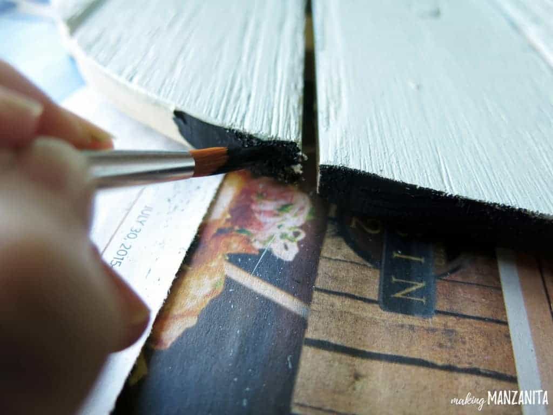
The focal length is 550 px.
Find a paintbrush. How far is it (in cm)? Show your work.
Location: (173, 164)
Edge pixels: (89, 169), (277, 156)
Size in the image = √((277 − 89)² + (169 − 156)²) = 188 px
True size ≈ 3.8 cm
Distance from the camera = focal length × true size / size in the image = 550 × 3.8 / 188 = 11.1 cm
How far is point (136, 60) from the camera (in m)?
0.150
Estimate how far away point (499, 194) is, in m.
0.123
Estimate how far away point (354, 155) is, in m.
0.127
